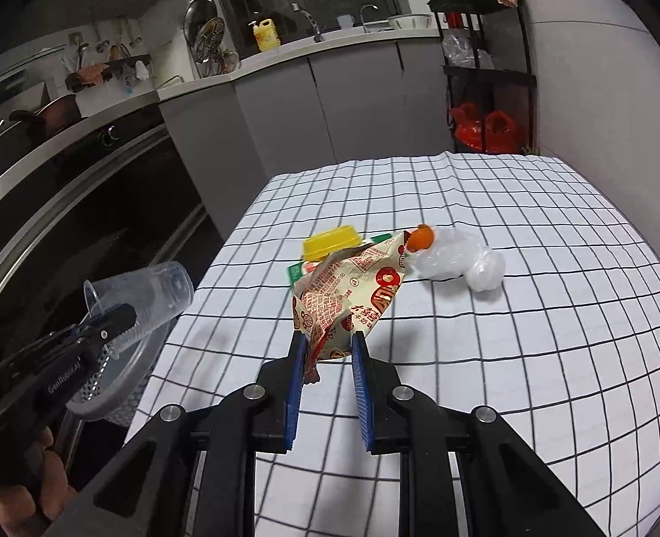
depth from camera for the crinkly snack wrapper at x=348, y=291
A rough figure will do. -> The camera is separated from the crinkly snack wrapper at x=348, y=291 by 14 cm.
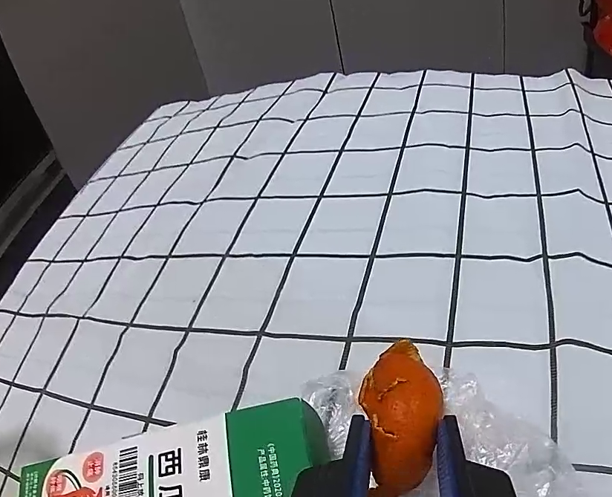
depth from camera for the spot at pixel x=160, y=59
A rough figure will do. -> The camera is separated from the spot at pixel x=160, y=59 by 92 cm.
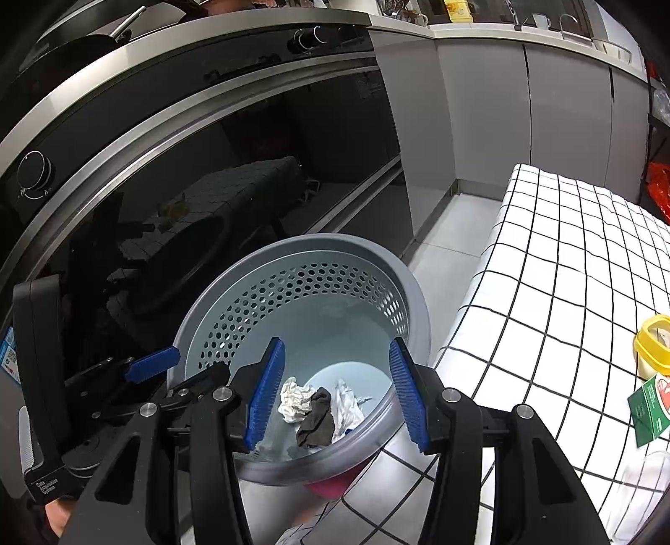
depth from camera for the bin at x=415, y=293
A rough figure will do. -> The camera is separated from the bin at x=415, y=293 by 20 cm.
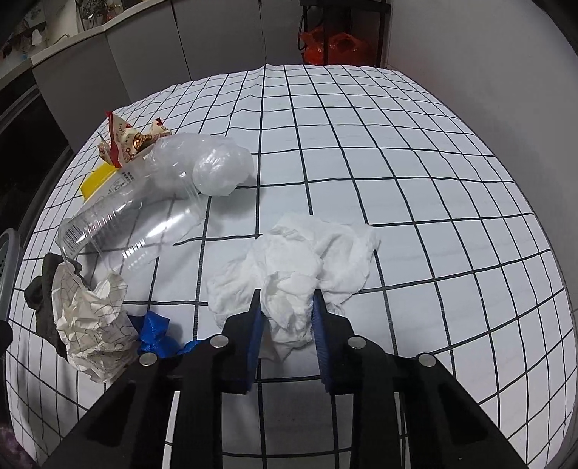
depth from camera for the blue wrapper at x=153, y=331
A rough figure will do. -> The camera is separated from the blue wrapper at x=153, y=331 by 10 cm.
